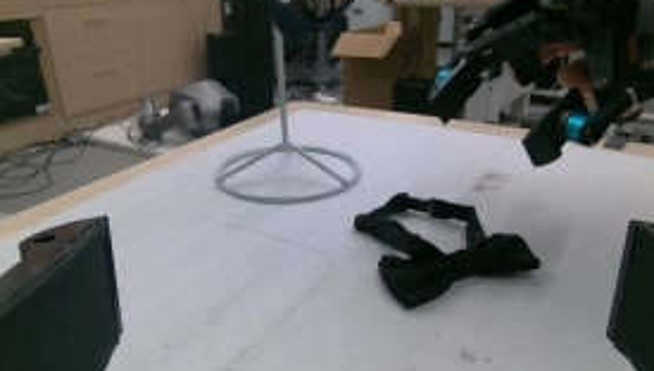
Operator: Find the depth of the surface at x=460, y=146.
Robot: 56.9 cm.
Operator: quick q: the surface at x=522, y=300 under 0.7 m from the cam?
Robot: Yes.
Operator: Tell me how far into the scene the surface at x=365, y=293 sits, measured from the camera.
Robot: 31.2 cm.
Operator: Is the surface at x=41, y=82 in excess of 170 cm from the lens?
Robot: Yes.
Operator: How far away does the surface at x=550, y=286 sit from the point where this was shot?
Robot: 31.9 cm.
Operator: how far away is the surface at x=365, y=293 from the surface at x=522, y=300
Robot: 9.2 cm.
